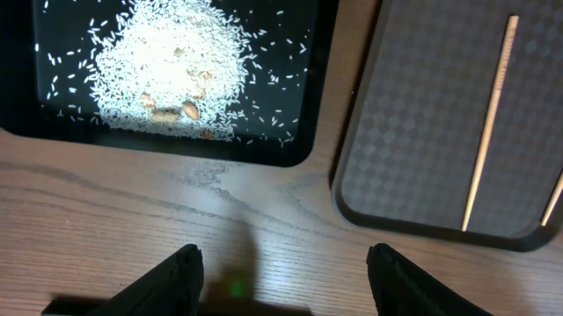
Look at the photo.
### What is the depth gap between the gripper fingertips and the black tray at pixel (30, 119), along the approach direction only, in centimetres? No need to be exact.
Approx. 17 centimetres.

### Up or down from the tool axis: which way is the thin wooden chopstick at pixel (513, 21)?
Up.

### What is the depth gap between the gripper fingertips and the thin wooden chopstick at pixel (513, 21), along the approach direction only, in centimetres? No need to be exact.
Approx. 26 centimetres.

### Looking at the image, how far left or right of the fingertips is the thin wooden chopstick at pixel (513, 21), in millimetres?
238 millimetres right.

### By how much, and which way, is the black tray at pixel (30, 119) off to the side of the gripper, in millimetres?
229 millimetres left.

